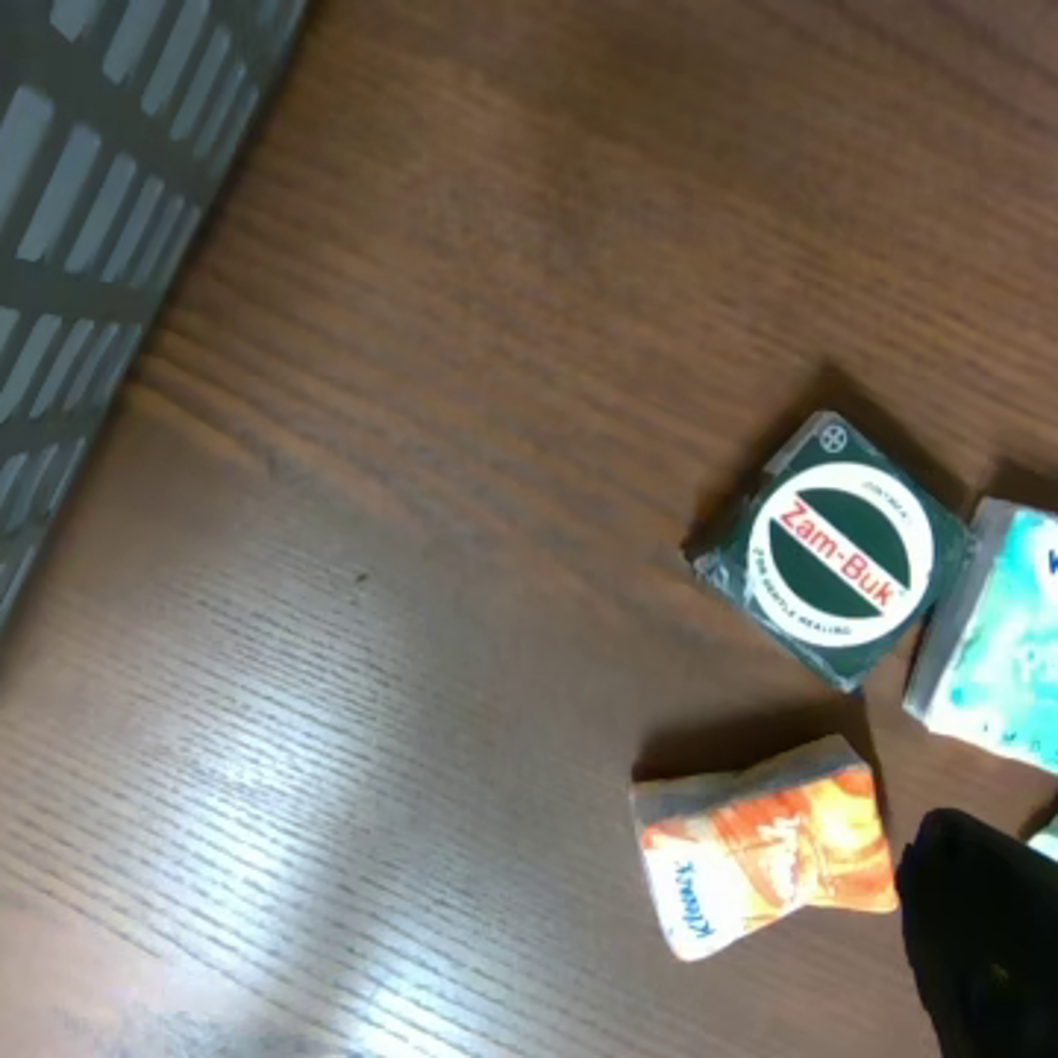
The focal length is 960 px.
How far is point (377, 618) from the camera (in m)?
0.326
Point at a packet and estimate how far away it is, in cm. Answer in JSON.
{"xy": [759, 839], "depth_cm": 28.9}
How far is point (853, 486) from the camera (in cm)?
28.5
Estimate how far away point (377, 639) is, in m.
0.327
